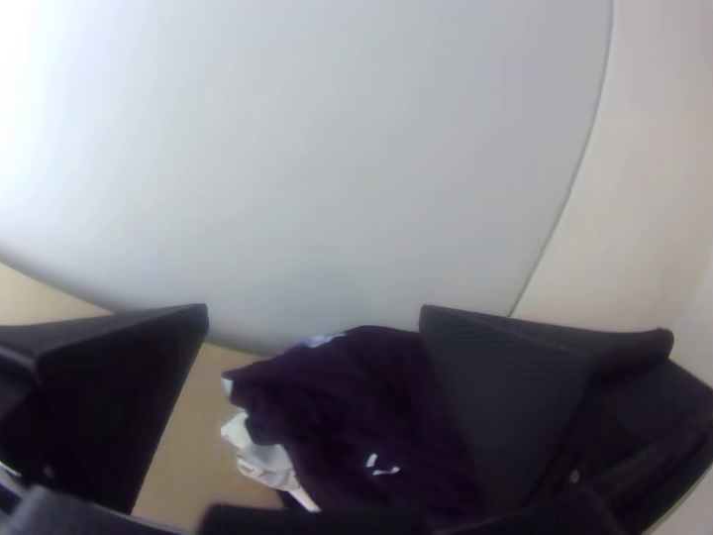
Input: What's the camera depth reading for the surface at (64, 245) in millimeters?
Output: approximately 498 millimeters
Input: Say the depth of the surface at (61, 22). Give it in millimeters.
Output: approximately 300 millimeters
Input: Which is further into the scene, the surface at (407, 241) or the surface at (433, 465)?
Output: the surface at (407, 241)
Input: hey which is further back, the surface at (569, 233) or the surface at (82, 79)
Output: the surface at (569, 233)
